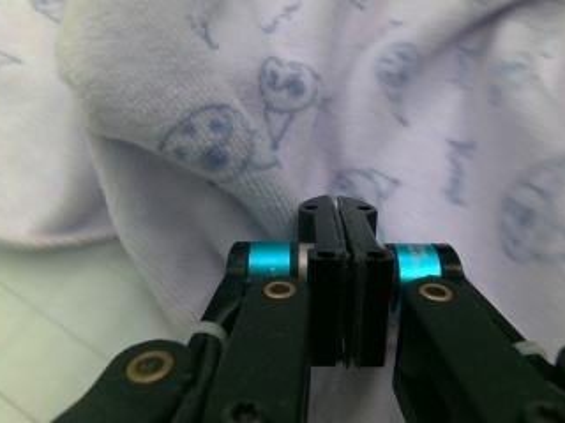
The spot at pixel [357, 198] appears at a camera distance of 109 mm.
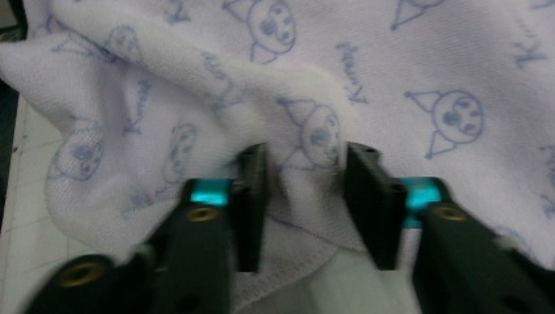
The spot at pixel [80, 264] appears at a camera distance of 56 mm.
